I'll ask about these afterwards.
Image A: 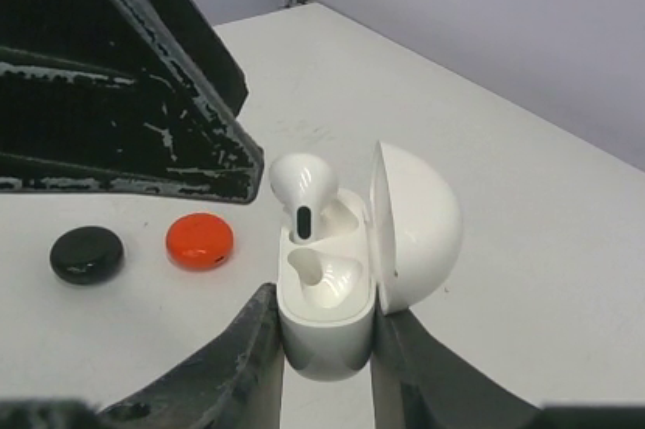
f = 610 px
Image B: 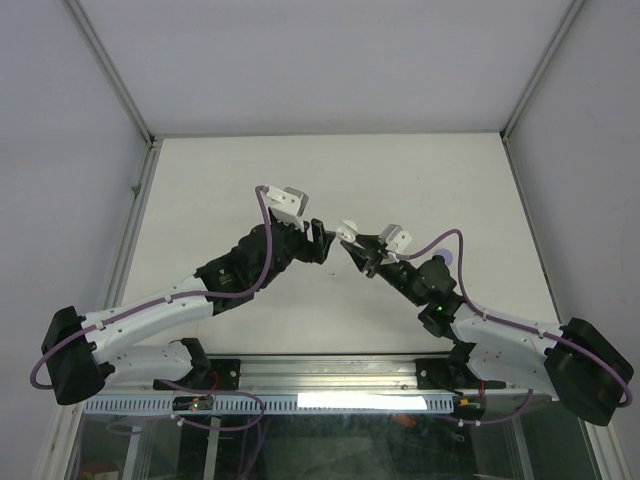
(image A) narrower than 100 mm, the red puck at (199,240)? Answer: Yes.
